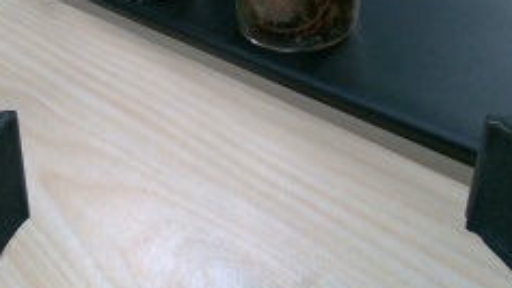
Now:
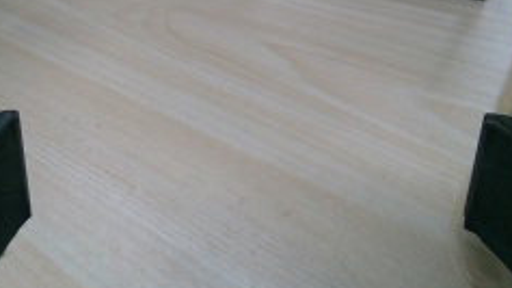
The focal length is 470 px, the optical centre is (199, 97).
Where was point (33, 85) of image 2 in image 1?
out of view
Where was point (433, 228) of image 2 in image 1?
out of view
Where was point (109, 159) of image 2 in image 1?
out of view
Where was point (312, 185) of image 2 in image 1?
out of view
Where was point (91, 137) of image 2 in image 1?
out of view
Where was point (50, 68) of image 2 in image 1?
out of view
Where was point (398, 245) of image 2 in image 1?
out of view
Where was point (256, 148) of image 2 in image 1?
out of view
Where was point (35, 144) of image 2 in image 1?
out of view
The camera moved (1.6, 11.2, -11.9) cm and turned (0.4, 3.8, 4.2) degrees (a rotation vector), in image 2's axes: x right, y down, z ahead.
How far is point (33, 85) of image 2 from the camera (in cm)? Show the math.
Same point in image 1: out of view, so can't triangulate
Depth ≈ 25.3 cm
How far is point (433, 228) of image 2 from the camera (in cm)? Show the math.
Same point in image 1: out of view, so can't triangulate
Depth ≈ 16.4 cm
